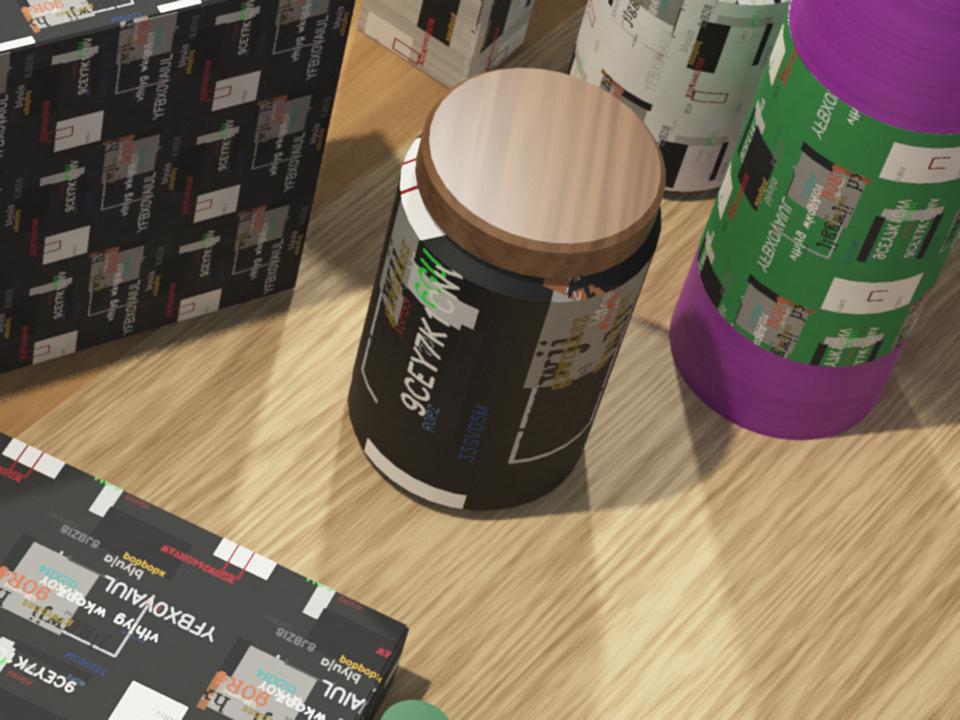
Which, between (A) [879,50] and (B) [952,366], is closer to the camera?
(A) [879,50]

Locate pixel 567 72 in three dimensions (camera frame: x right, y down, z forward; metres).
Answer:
(0.031, -0.103, 0.988)

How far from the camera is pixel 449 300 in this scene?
80.2 cm

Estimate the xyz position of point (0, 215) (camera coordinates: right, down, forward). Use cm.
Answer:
(-14.1, -4.3, 81.4)

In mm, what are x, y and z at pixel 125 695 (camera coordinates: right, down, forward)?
(-99, 94, 775)

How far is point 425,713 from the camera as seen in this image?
80.0 cm

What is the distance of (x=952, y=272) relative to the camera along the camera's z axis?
98.4 cm

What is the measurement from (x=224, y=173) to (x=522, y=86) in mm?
101

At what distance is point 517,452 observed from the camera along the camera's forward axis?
33.44 inches

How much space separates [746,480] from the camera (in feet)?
2.98

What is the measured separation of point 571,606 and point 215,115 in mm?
188

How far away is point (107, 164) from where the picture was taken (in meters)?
0.82

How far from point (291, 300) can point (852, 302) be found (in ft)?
0.61

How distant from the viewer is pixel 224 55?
0.81m

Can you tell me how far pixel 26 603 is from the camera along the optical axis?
2.585ft

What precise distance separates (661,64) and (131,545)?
256 mm

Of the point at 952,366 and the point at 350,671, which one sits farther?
the point at 952,366

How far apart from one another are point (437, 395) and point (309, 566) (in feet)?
0.23

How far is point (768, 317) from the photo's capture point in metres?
0.88

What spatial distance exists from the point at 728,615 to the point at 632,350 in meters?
0.11
